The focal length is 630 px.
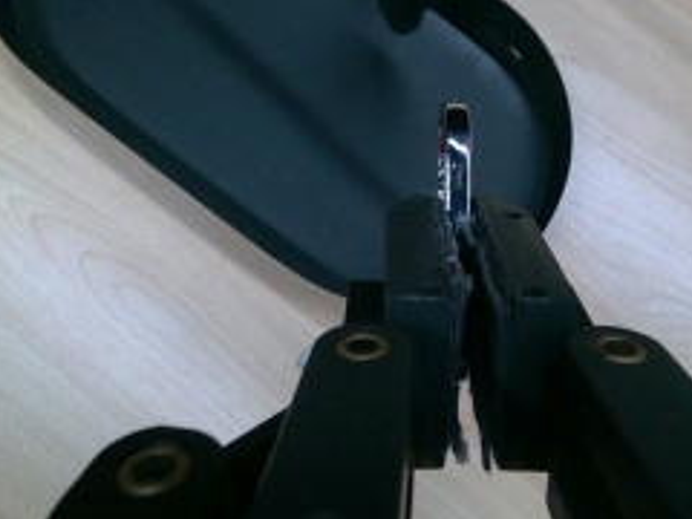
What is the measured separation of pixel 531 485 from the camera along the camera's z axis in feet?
0.936

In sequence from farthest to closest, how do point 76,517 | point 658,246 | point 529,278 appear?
point 658,246 → point 529,278 → point 76,517

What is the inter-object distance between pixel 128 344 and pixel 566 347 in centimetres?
26.1

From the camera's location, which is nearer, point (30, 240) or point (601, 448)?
point (601, 448)

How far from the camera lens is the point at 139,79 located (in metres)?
0.308

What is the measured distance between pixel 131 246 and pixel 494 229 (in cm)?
24.1

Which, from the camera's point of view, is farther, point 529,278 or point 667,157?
point 667,157

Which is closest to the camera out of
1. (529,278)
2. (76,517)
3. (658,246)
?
(76,517)

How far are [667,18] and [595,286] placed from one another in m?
0.143

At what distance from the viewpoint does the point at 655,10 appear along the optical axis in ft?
0.983

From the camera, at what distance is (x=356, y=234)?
29.7 cm

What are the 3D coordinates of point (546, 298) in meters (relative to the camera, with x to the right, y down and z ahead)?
(0.025, 0.005, 0.077)

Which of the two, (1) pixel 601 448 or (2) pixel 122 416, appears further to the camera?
(2) pixel 122 416

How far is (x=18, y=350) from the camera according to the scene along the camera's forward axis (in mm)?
302

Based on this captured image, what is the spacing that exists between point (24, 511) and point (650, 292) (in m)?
0.302

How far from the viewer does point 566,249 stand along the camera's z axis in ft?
0.961

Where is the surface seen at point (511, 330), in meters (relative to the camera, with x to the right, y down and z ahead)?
(0.021, 0.009, 0.077)

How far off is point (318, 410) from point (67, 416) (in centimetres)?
27.0

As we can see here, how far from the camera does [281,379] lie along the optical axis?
0.968 feet

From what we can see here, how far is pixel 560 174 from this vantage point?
0.271 meters

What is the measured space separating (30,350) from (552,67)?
270 mm

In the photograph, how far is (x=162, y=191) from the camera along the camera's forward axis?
11.99 inches

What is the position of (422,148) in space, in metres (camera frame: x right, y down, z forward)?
(0.037, -0.054, 0.298)
